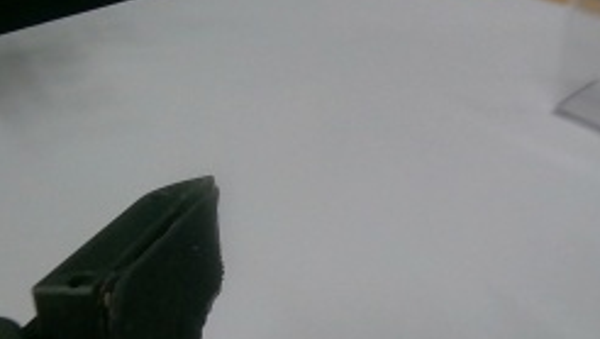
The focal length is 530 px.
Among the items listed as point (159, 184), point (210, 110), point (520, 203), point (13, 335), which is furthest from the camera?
point (210, 110)

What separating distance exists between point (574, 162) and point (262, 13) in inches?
13.77

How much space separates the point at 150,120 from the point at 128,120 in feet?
0.056

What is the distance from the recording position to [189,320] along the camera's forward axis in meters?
0.085

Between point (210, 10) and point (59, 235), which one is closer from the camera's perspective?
point (59, 235)

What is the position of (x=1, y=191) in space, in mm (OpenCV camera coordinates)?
(-186, 14, 364)

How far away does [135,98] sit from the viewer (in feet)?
1.428

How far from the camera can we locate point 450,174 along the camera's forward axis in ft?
0.993

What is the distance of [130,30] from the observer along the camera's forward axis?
1.800ft

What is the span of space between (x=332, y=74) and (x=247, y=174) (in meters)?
0.129

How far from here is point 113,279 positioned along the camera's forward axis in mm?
68

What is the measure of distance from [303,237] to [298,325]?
56 millimetres

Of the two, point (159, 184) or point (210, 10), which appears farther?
point (210, 10)

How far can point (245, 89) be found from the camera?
16.59 inches

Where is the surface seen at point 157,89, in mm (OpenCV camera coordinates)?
(-110, -64, 442)

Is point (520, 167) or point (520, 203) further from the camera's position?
point (520, 167)

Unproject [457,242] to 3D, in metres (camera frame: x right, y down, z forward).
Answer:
(0.080, 0.037, 0.260)

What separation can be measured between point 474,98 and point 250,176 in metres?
0.165

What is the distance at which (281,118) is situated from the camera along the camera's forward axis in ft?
1.245

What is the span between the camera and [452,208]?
27.9 cm

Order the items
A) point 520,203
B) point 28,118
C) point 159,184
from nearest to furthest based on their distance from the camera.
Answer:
1. point 520,203
2. point 159,184
3. point 28,118

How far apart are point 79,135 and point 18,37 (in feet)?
0.764

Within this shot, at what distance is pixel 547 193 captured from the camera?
0.903 ft
